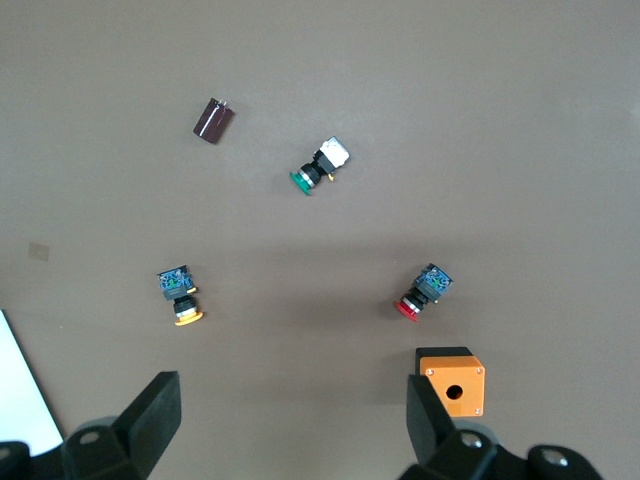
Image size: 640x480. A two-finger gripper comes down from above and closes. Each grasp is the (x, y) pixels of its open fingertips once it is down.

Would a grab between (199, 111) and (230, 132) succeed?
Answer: Yes

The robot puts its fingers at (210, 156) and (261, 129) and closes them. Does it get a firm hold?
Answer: No

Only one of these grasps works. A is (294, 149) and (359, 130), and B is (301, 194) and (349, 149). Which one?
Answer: B

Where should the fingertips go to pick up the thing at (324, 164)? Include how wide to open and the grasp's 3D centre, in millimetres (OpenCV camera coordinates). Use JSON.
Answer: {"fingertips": [[306, 151], [337, 185]], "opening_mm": 60, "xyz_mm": [-1, -98, 517]}

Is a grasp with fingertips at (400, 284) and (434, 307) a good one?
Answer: Yes

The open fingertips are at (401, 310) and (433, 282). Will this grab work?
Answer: No

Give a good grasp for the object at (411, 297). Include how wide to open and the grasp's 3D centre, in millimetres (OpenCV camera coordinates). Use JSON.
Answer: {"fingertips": [[398, 312], [449, 272]], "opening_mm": 90, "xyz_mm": [142, 72, 540]}

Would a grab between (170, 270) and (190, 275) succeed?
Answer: No

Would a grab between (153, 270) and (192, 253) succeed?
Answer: No

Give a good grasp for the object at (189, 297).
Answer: [[169, 301], [202, 281]]

